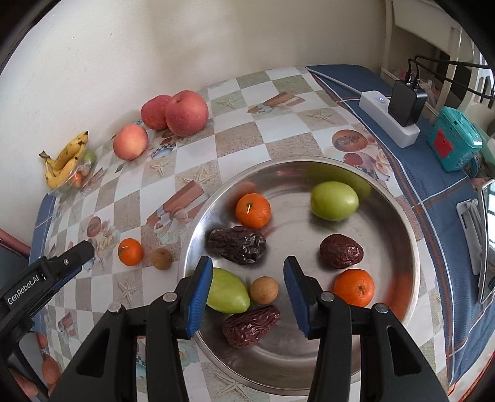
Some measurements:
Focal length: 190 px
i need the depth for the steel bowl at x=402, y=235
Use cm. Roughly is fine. I'd say 13 centimetres.
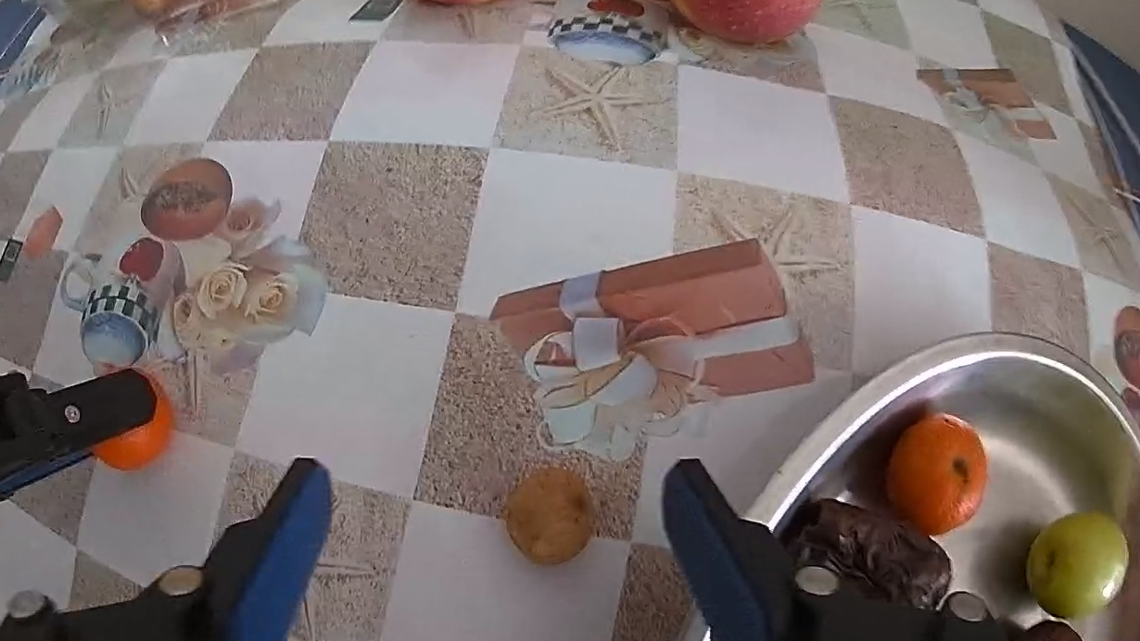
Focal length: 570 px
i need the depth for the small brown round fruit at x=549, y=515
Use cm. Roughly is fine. I'd say 14 centimetres.
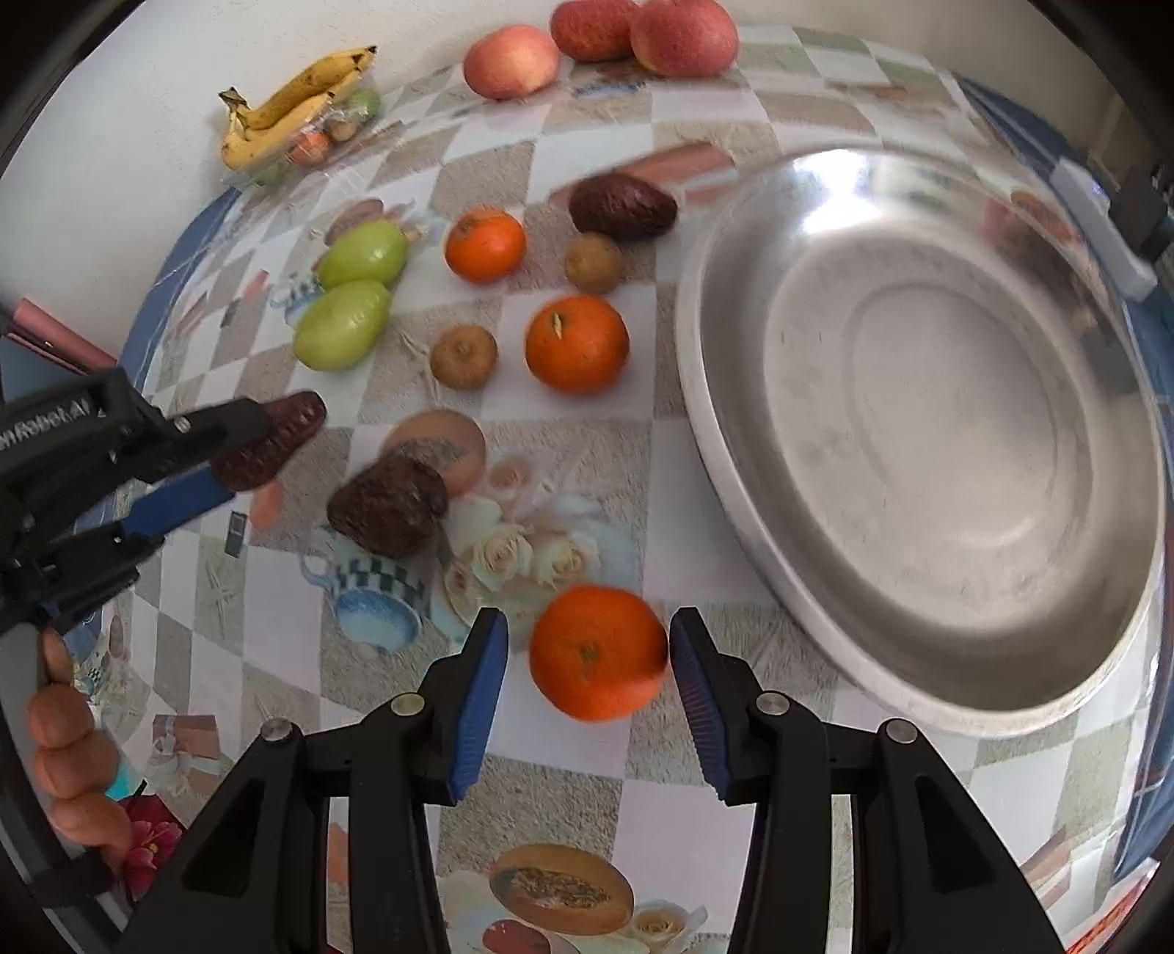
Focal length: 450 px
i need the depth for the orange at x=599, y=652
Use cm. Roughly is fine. I'd say 11 centimetres.
